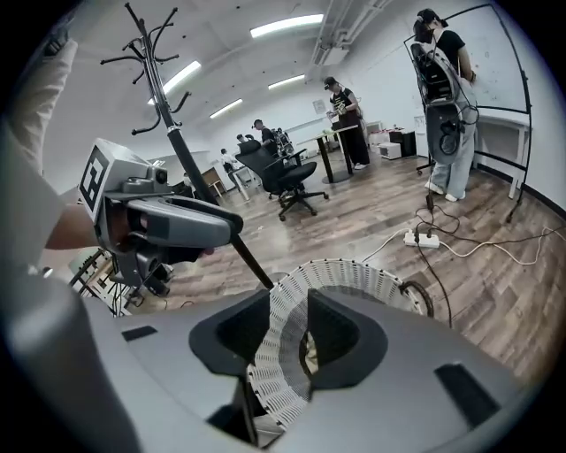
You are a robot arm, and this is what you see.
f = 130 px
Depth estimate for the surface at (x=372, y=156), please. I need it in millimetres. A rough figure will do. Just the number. 2534
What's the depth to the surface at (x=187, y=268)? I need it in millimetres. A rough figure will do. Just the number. 1446
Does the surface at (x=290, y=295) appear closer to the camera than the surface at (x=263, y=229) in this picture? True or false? true
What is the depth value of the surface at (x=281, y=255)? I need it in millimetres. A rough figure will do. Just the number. 1073
